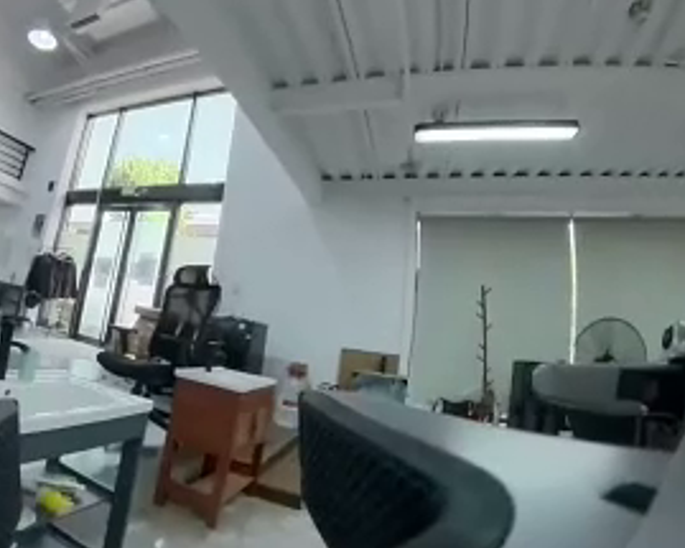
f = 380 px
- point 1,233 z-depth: 492 cm
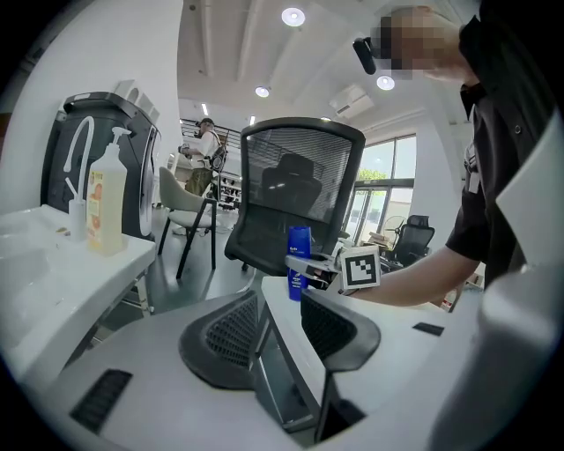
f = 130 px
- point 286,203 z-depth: 51 cm
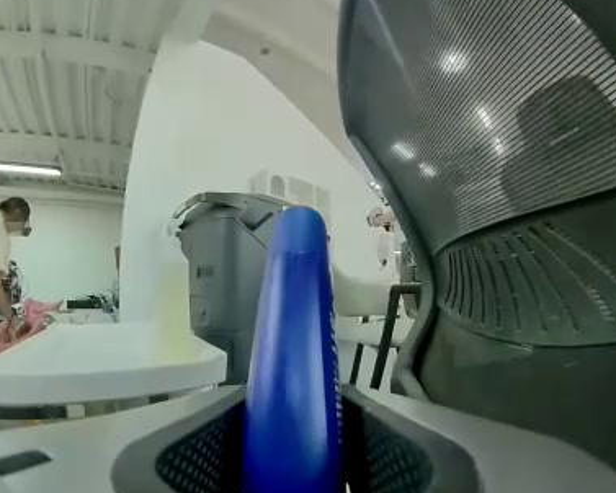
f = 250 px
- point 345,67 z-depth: 34 cm
